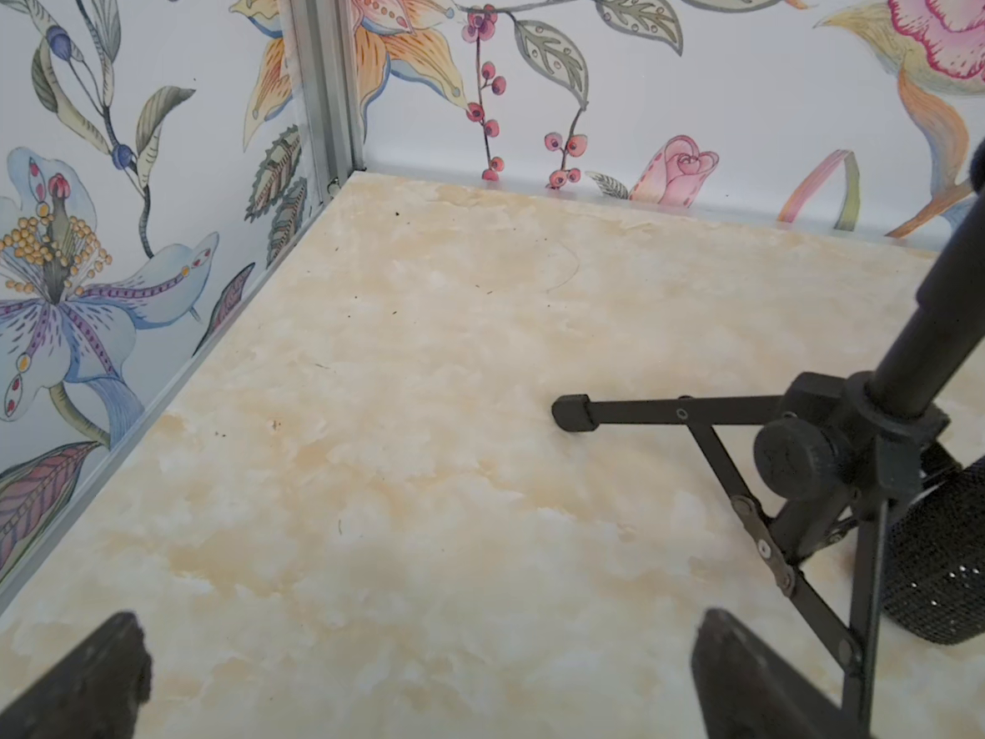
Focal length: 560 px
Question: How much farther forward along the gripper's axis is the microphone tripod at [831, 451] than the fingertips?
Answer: 61 millimeters.

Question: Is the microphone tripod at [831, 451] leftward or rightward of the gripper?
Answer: Right.

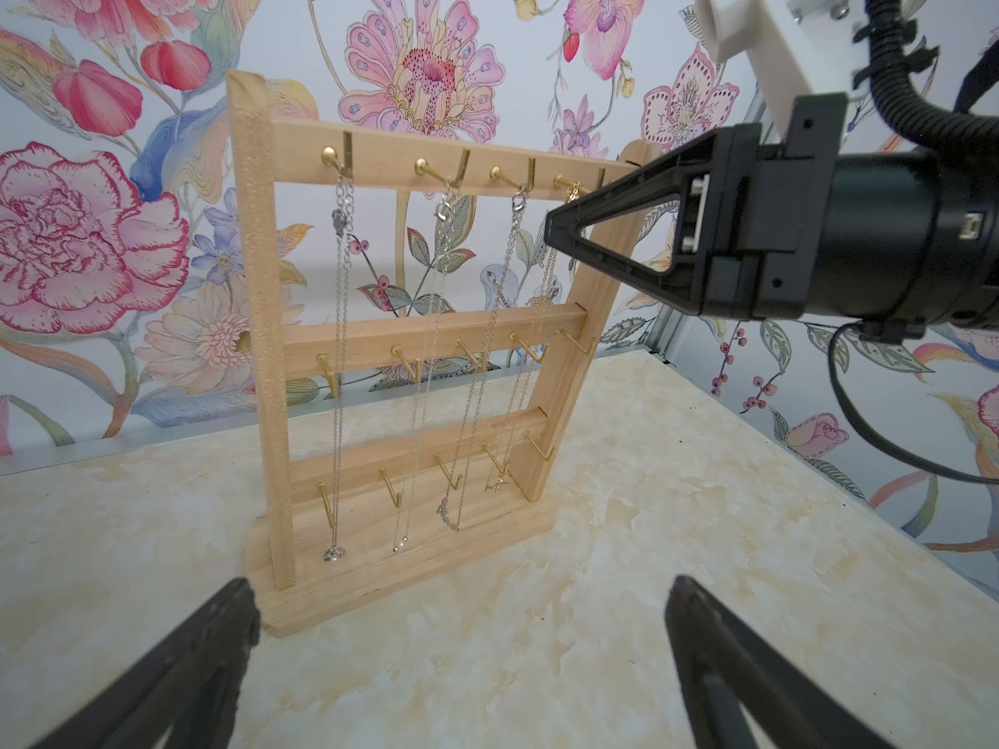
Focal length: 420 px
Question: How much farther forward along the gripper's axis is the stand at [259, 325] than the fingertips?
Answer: 108 millimeters.

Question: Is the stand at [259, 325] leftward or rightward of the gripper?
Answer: Left.

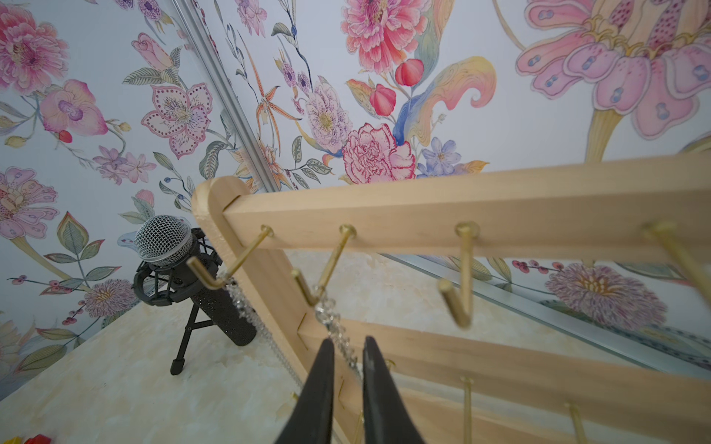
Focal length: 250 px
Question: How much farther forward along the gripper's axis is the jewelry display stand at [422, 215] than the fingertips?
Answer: 6 millimeters.

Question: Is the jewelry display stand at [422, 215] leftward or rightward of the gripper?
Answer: Right.

